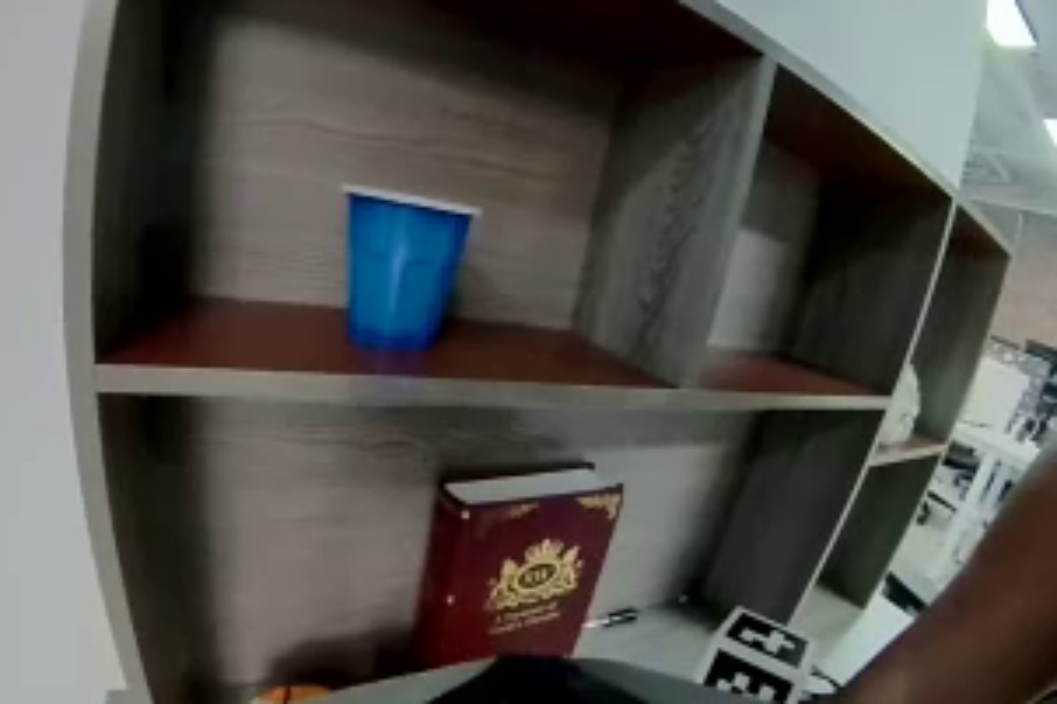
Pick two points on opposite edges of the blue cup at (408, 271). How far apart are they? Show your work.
Physical span ≈ 5.8 cm
Edges: (344, 271), (460, 271)
Span in pixels = 460 - 344 = 116 px
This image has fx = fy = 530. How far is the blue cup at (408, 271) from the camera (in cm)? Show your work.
Depth = focal length · physical span / span in pixels = 530 · 5.8 / 116 = 26.5 cm
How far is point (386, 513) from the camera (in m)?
0.414
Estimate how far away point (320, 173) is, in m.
0.299
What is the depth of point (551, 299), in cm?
40.6
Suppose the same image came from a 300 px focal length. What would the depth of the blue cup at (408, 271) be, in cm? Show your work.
Depth = focal length · physical span / span in pixels = 300 · 5.8 / 116 = 15.0 cm
